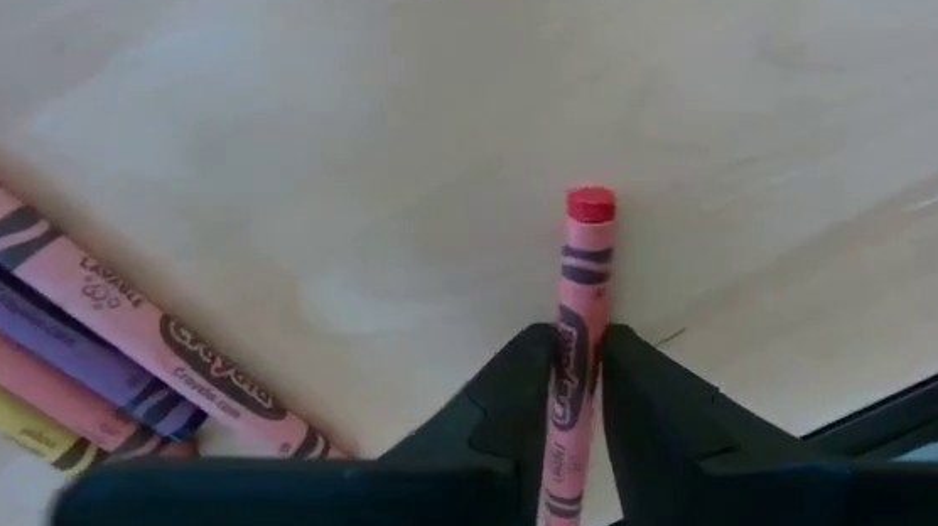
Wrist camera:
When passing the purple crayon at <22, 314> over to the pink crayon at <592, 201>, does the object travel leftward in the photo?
no
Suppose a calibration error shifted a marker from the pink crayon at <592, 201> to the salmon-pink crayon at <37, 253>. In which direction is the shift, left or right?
left
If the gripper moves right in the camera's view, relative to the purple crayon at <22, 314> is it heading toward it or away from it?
away from it
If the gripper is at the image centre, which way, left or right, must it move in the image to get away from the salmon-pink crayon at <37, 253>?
right
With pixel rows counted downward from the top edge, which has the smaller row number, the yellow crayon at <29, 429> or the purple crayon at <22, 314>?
the purple crayon
